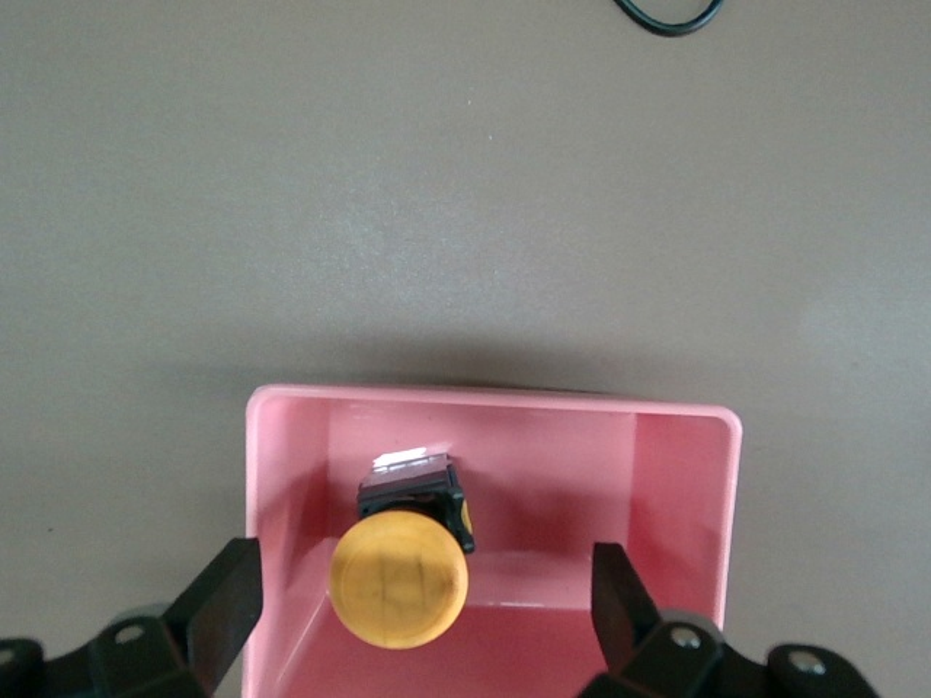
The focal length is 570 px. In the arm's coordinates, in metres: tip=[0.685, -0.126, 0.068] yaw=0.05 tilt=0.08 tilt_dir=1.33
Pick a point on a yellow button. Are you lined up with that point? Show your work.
Yellow button: pixel (397, 576)
Where the gripper would land: (432, 556)
Offset right in the picture ≈ -0.009 m
Offset up in the picture ≈ -0.001 m
Picture right, in the arm's axes = (cos(yaw), sin(yaw)) = (cos(0.05), sin(0.05)) = (0.999, 0.050)
Picture up, in the arm's axes = (-sin(yaw), cos(yaw)) = (-0.050, 0.999)
Move = offset right · picture right + offset up · picture up = -0.009 · (0.999, 0.050) + (-0.001) · (-0.050, 0.999) = (-0.009, -0.001) m
New position = tip + move = (0.685, -0.126) + (-0.009, -0.001) = (0.676, -0.127) m
Length of the move = √((-0.009)² + (-0.001)²) = 0.009 m
Lined up (within 0.02 m)? 0.009 < 0.02, so yes
